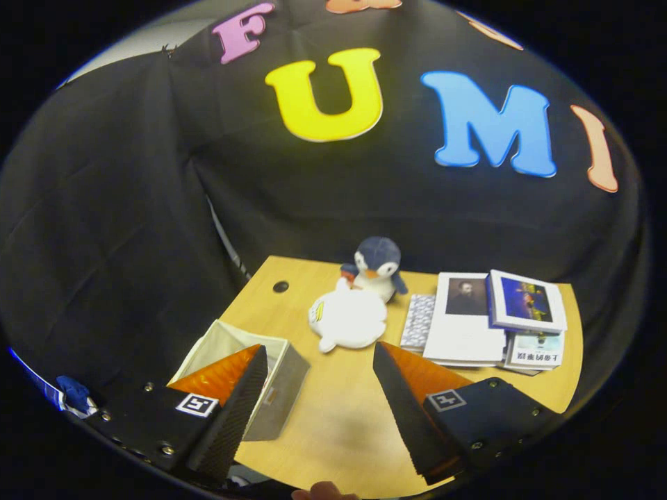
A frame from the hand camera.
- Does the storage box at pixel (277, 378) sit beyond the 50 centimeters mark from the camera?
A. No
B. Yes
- A.
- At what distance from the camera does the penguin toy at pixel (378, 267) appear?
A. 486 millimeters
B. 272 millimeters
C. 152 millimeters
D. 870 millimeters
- A.
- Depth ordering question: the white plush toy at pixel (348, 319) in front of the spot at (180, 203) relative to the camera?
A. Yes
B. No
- A.
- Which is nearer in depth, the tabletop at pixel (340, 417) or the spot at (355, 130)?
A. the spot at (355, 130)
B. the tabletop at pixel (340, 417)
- B.
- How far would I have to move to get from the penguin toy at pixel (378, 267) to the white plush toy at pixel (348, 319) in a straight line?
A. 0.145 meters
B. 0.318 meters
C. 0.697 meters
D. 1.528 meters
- A.
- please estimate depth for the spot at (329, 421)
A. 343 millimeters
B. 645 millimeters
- A.
